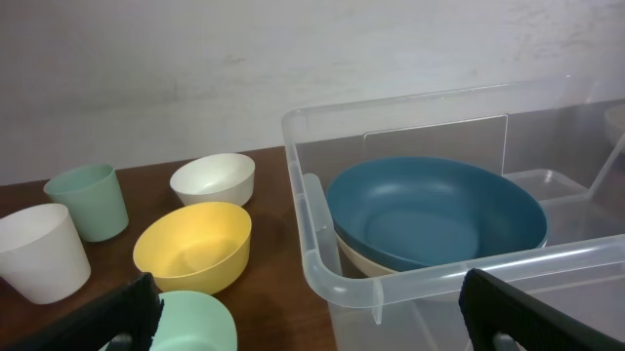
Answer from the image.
(1) Is the white bowl seen at <213, 178> less than 0.9 m from the gripper's fingertips? (Y/N)
Solution: Y.
(2) Are the gripper fingertips closer than 0.2 m to the blue bowl seen at <426, 211>? (Y/N)
Solution: N.
(3) In this image, is the container seen at <44, 263> less than 0.2 m from the tips of the fingers? (Y/N)
Solution: N.
(4) distance left right from fingers to the yellow bowl seen at <191, 248>?
Solution: In the left-right direction, the yellow bowl seen at <191, 248> is displaced from the claw by 0.144 m to the left.
